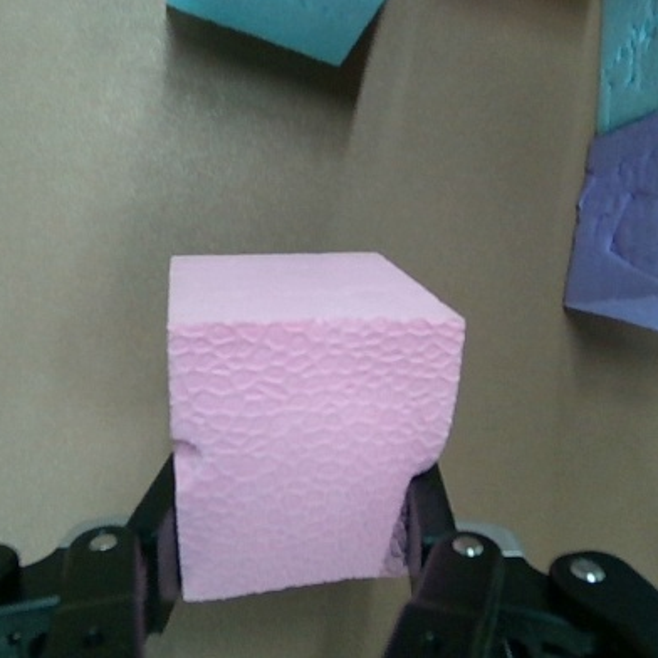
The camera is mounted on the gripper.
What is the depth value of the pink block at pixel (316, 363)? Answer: 123 millimetres.
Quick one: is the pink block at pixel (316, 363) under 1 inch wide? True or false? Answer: False.
